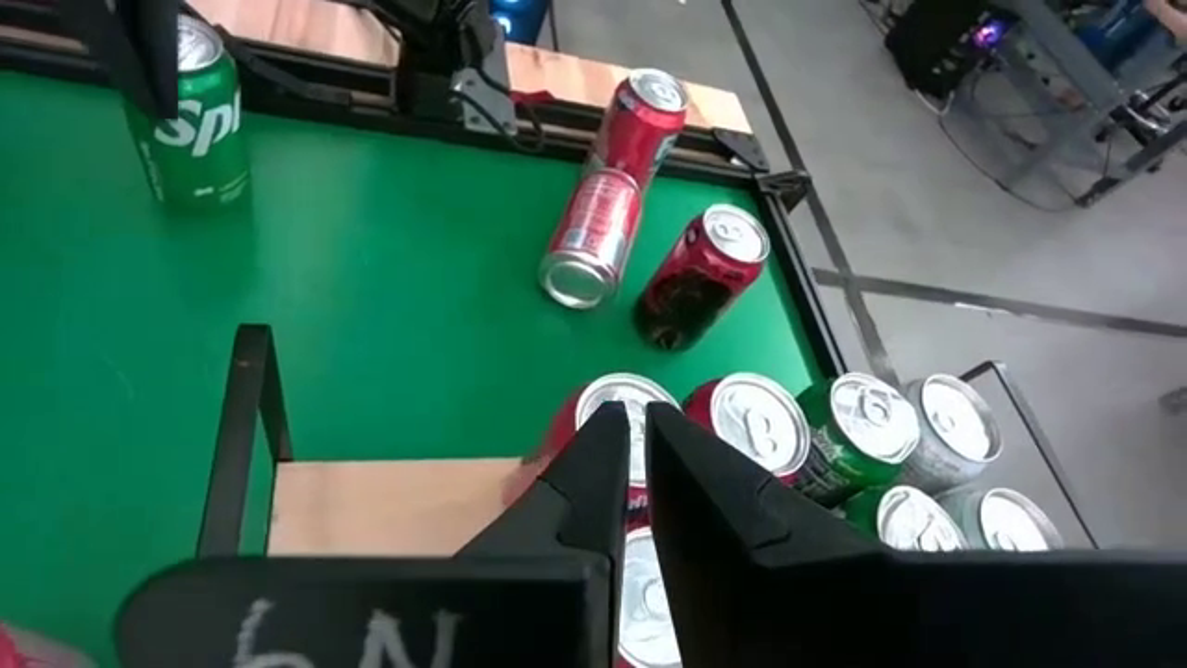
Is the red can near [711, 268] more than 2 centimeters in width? yes
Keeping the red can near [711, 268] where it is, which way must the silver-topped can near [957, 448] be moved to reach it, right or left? left
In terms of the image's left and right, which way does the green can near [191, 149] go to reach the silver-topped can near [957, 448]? right
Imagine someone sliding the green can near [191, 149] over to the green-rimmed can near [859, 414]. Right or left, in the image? right
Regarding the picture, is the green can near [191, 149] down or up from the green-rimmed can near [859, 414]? up
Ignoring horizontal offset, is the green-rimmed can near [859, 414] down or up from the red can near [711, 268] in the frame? down
